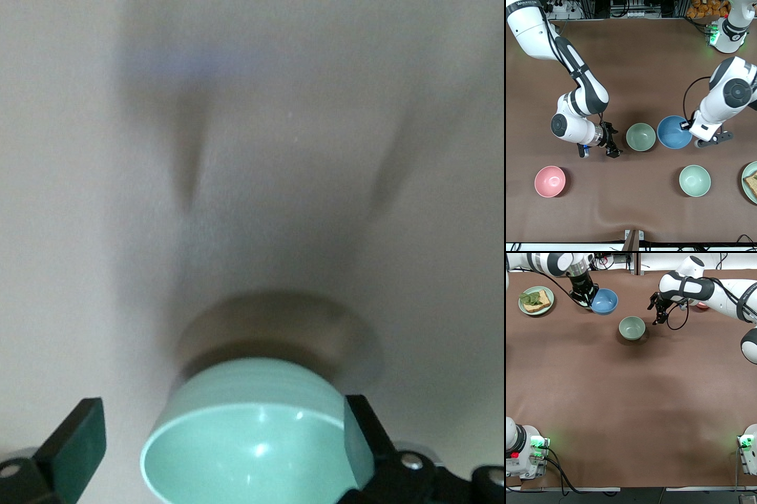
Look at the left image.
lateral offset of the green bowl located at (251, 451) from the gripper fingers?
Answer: 0.010 m right
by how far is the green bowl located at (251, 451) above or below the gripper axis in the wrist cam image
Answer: 0.090 m down
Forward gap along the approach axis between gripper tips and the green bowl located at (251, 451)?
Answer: roughly 0.106 m
